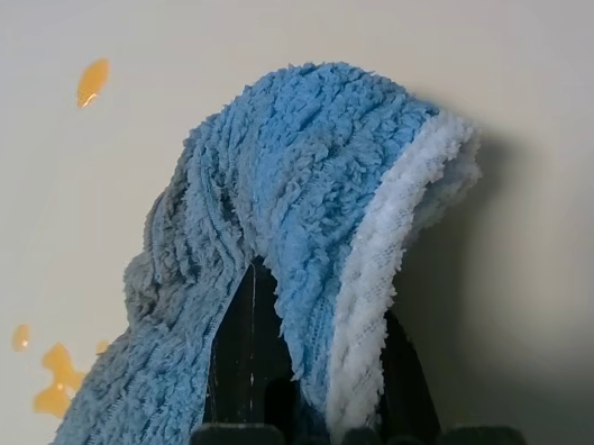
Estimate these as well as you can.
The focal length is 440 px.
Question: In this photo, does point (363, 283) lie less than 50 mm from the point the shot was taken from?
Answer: No.

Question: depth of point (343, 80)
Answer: The distance between the lens and point (343, 80) is 109 mm.

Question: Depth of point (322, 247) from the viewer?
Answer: The z-distance from the camera to point (322, 247) is 93 mm.

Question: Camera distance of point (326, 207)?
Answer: The depth of point (326, 207) is 95 mm.

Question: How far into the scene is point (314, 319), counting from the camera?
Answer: The depth of point (314, 319) is 88 mm.

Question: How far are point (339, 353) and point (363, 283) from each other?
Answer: The real-world distance between point (339, 353) and point (363, 283) is approximately 14 mm.

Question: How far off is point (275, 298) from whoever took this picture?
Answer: Point (275, 298) is at a depth of 98 mm.

